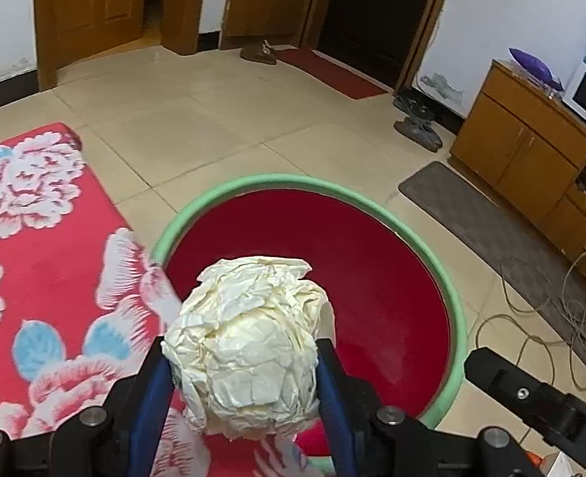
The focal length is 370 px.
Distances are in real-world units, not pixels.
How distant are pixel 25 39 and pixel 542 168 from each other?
2.38 m

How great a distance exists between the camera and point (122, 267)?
0.695ft

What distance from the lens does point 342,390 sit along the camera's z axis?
89 mm

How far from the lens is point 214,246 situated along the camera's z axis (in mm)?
318

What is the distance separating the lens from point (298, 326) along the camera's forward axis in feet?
0.34

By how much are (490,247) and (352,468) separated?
1495 mm

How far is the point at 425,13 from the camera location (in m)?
1.85

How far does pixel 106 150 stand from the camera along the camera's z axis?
116.7 centimetres

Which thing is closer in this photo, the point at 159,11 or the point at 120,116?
the point at 120,116

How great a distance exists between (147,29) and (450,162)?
2.13 meters

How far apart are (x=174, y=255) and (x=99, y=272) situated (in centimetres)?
6.9

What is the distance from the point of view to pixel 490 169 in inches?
60.90

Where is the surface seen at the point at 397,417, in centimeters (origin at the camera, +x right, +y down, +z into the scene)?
(2.5, 4.1, 7.5)

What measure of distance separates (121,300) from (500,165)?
174.0cm

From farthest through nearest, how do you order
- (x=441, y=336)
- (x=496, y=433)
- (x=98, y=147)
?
(x=98, y=147), (x=441, y=336), (x=496, y=433)

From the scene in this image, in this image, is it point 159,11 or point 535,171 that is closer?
point 535,171

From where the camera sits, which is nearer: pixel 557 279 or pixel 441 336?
pixel 441 336

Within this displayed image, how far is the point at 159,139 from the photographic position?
1274 millimetres

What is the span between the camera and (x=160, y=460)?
14.2 centimetres

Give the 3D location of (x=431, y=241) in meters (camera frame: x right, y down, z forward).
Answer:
(0.499, 0.008, 1.251)

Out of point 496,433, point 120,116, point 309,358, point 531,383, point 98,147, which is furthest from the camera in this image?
point 120,116

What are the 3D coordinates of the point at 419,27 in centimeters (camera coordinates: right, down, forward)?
(82.9, -131.7, 192.6)

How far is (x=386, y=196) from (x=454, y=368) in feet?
3.91
